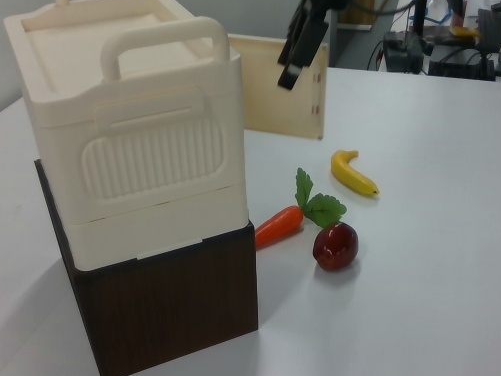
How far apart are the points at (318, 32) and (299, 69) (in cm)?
5.8
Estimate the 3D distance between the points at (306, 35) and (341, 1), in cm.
6.8
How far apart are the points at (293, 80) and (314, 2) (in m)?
0.10
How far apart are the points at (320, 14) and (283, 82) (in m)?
0.10
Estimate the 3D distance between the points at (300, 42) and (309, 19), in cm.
3.0
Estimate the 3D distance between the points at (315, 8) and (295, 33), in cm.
4.0
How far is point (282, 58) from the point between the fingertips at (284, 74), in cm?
4.4
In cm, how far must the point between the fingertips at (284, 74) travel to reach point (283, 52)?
4.7
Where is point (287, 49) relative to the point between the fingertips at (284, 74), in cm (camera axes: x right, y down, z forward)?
0.5, -4.2, 2.3
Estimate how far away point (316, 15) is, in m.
0.79
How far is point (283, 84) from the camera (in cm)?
82.8
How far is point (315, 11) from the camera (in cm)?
78.4
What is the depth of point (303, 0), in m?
0.87
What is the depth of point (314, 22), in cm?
76.2
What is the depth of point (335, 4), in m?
0.78
